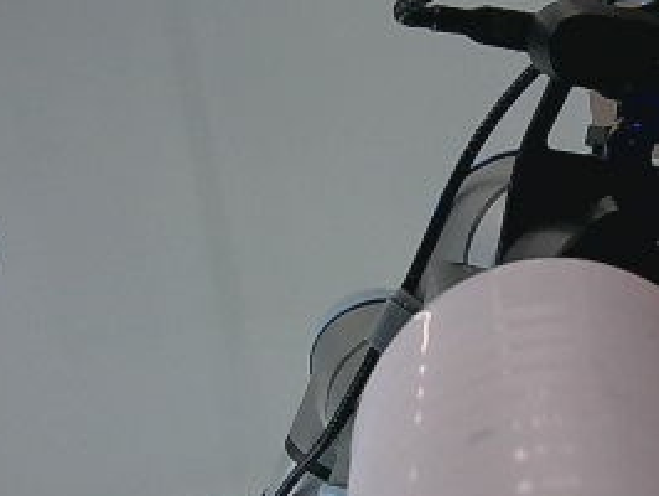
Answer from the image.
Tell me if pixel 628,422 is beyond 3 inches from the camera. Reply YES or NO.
YES.
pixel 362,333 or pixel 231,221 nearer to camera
Pixel 362,333.
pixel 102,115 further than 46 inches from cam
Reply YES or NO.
YES.
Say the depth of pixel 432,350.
7.1 inches.
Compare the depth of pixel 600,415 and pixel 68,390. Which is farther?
Pixel 68,390.
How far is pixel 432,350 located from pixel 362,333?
16.1 inches.
